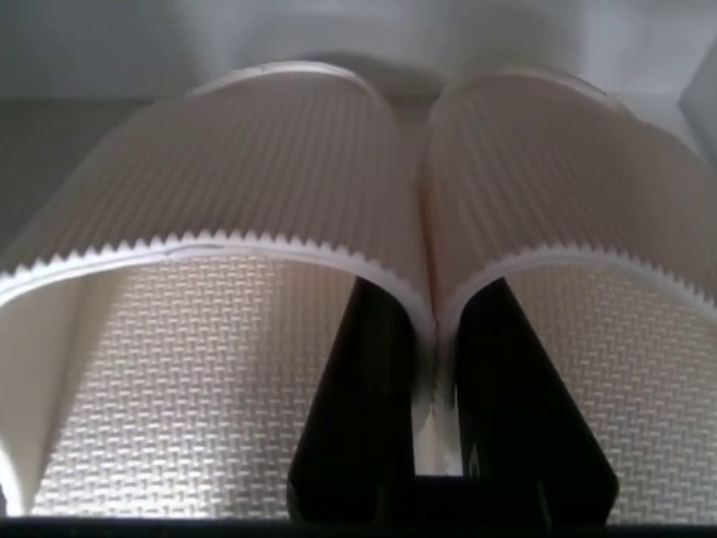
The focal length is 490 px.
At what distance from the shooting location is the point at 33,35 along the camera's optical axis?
243 millimetres

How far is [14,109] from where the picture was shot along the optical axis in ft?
0.830

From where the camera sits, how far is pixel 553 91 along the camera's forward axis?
168 mm

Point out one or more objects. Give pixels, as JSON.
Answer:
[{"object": "white slippers", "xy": [214, 195]}]

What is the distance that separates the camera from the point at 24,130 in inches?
9.60

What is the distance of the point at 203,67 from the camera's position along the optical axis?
0.824ft

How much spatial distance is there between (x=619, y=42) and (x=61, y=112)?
0.274 m

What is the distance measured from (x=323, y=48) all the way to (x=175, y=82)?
3.12 inches

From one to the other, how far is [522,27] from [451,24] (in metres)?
0.034

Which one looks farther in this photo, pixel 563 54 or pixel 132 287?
pixel 563 54

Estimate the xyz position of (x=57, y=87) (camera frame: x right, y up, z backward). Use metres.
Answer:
(-0.154, 0.093, -0.262)

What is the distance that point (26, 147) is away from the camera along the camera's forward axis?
236mm

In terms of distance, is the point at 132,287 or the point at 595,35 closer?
the point at 132,287

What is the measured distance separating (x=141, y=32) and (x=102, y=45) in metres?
0.022

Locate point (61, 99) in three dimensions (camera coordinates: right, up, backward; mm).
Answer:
(-150, 86, -259)

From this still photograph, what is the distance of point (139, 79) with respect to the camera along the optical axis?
0.845 feet

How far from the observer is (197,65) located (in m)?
0.250
